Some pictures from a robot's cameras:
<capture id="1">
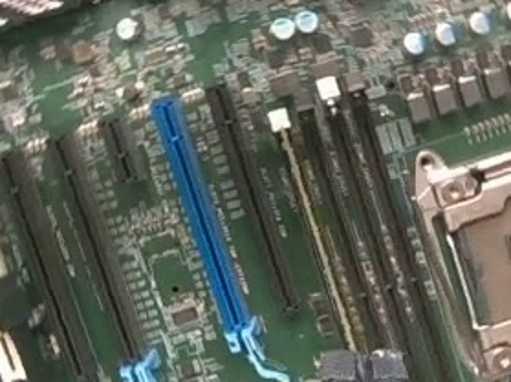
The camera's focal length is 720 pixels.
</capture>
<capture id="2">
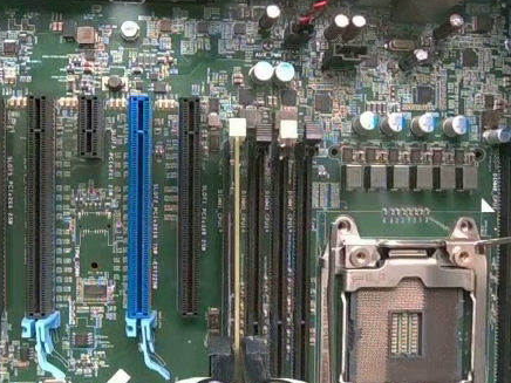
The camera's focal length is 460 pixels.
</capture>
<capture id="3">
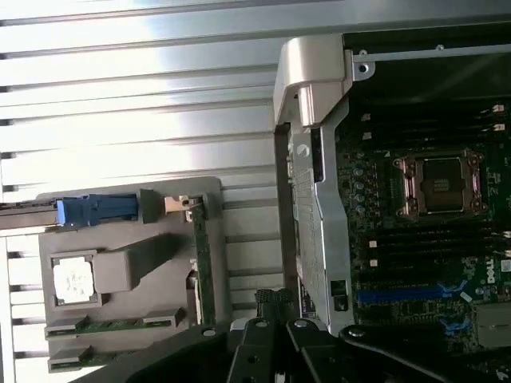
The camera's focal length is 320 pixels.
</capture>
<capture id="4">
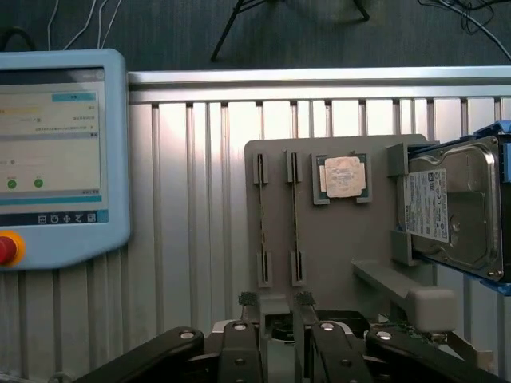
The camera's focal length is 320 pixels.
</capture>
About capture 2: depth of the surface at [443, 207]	0.213 metres
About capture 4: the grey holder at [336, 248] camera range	0.353 metres
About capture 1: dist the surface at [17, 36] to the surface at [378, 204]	0.149 metres
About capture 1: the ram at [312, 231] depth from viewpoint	0.277 metres
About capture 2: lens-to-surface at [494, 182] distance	0.218 metres
